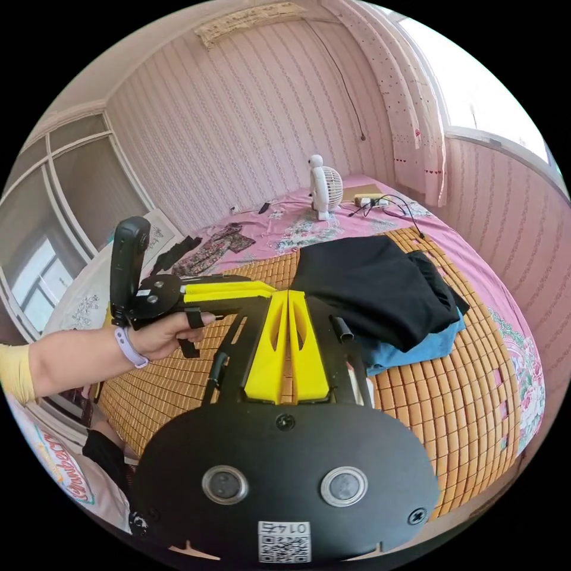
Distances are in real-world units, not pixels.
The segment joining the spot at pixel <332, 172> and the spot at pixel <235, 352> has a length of 82.8 cm.
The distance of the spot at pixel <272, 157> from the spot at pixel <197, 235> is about 97.4 cm.
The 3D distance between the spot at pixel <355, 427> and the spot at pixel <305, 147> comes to 162.1 cm.
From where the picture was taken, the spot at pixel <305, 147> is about 108.2 cm away.
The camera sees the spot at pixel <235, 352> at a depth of 7.2 cm.
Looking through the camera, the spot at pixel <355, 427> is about 4.0 cm away.
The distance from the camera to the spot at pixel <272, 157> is 115.3 cm.
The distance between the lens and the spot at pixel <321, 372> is 6.4 cm.
